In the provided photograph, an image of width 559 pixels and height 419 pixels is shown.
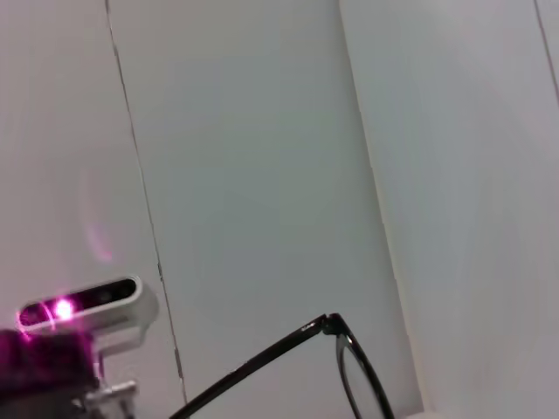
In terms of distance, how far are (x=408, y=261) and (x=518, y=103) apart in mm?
325

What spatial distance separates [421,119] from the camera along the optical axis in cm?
73.3

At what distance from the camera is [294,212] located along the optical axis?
849mm

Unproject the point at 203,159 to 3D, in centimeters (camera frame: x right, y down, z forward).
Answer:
(-12.7, -8.0, 81.8)

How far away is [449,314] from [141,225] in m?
0.467

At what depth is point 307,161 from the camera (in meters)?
0.851

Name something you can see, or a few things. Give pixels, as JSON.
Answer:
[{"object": "glasses", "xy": [341, 357]}]

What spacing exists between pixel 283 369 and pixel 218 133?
1.266ft

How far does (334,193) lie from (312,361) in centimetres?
27.3

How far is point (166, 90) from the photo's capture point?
31.55 inches

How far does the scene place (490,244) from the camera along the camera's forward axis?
0.657 m

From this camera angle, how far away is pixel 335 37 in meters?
0.850

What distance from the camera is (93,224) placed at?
77.9 centimetres

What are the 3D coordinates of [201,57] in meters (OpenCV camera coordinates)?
(-0.127, -0.233, 0.804)

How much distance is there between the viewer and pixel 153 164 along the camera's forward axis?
2.633 feet
